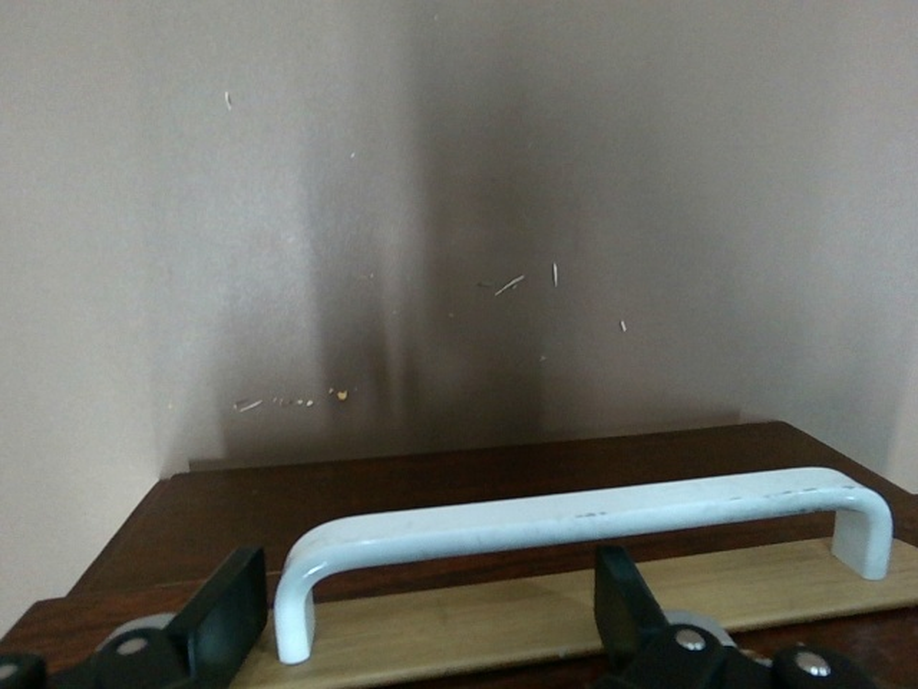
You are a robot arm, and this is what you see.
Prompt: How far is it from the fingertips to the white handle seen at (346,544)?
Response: 47 mm

